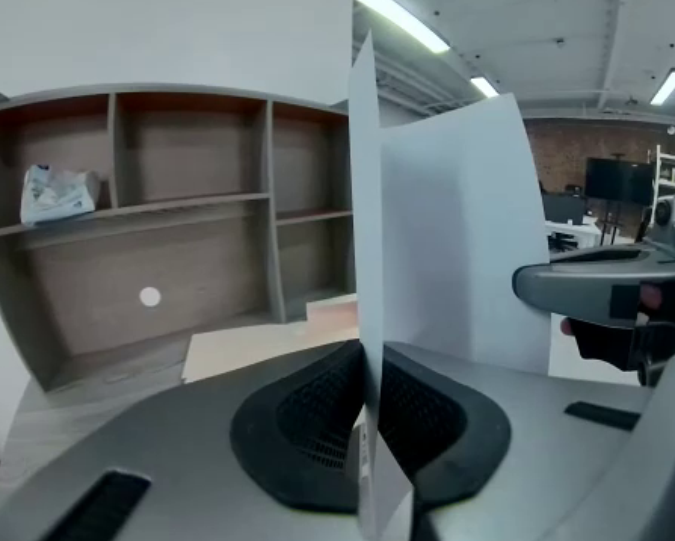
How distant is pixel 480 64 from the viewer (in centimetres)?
206.6

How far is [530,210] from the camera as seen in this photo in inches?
4.58

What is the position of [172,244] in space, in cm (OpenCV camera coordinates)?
(-40.1, -5.1, 49.7)

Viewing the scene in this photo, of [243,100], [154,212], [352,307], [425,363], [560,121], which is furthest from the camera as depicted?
[560,121]

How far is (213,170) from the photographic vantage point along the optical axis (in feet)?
1.63

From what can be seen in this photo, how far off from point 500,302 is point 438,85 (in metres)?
4.54

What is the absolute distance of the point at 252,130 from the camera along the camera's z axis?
0.49m

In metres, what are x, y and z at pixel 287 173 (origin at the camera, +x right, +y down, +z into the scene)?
(-0.148, -0.276, 0.611)

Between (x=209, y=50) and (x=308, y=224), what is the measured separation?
22.03 inches

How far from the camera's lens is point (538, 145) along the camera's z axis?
9.993 ft

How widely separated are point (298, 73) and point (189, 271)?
62.9 centimetres

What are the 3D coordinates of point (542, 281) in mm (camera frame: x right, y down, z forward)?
(116, 11, 102)

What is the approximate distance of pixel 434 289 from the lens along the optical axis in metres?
0.15

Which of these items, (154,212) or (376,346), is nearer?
(376,346)

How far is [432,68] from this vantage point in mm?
2408

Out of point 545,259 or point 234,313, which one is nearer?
point 545,259

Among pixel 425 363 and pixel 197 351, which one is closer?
pixel 425 363

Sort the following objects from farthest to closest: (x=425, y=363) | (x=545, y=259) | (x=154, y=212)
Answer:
(x=154, y=212), (x=545, y=259), (x=425, y=363)

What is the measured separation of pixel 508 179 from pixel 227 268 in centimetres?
63.7

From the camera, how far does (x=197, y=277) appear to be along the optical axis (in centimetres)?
55.9

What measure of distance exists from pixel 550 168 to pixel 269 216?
5246 mm

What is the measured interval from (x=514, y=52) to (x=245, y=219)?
3752 mm

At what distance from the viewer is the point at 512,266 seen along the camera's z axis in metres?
0.13
